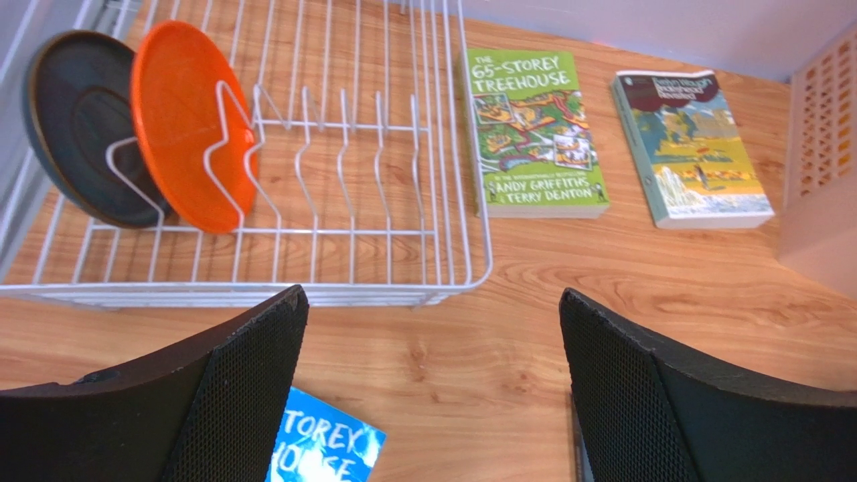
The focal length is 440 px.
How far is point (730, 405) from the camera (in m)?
0.06
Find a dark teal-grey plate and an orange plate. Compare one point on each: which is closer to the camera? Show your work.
Dark teal-grey plate: at (70, 120), depth ≈ 27.7 cm
Orange plate: at (186, 126), depth ≈ 30.7 cm
Depths: 27.7 < 30.7
Closer to the camera: dark teal-grey plate
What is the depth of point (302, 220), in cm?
38.9
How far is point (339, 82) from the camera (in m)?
0.46
